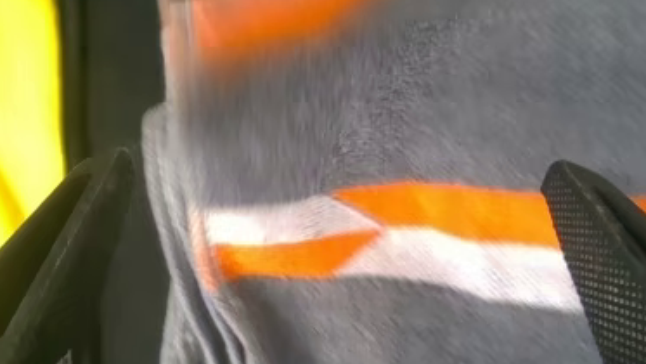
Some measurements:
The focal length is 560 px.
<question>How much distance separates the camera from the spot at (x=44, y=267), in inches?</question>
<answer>3.4</answer>
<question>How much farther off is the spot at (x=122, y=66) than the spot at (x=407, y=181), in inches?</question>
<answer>1.7</answer>
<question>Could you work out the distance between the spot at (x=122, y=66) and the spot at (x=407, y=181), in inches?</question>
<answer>5.2</answer>
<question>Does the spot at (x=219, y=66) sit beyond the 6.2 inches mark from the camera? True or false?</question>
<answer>True.</answer>
